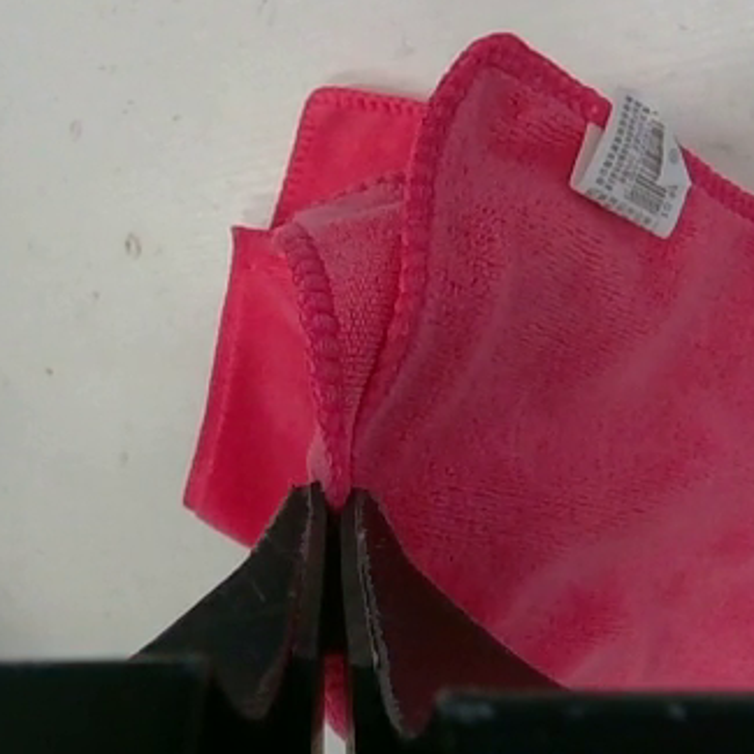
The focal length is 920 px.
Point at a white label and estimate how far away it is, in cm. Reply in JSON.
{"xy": [632, 175], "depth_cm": 21.8}
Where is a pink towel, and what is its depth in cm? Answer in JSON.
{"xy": [745, 453], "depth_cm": 24.7}
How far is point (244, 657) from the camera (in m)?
0.082
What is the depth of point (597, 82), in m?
0.256
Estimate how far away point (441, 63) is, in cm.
27.1
